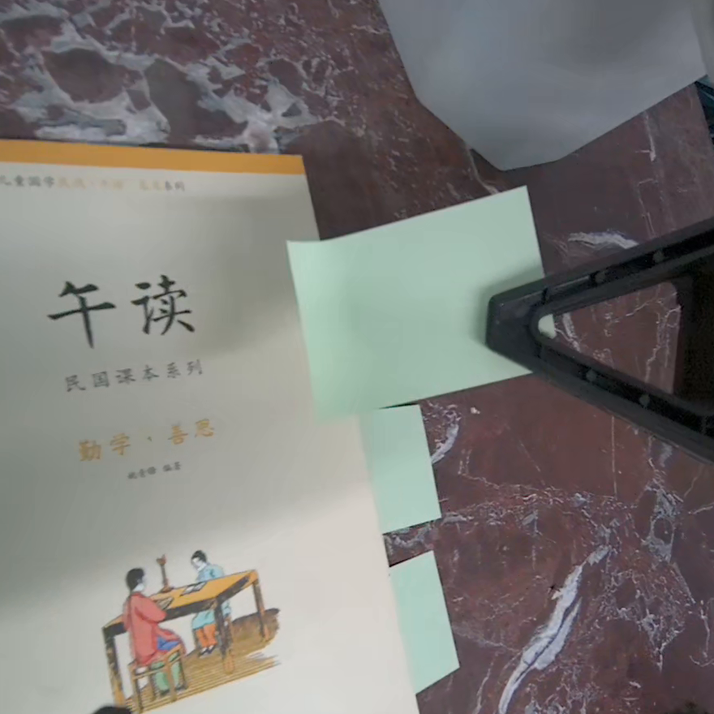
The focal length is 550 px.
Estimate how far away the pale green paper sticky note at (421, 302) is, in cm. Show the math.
Actual size ~ 5.1 cm
Edge pixels: (403, 221), (443, 394)
Size in the image = sqrt((443 - 403)**2 + (394 - 221)**2) = 178 px
Depth = focal length * actual size / size in the image = 550 * 5.1 / 178 = 15.8 cm
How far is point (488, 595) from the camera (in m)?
0.268
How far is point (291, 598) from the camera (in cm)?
21.5
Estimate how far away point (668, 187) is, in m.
0.441
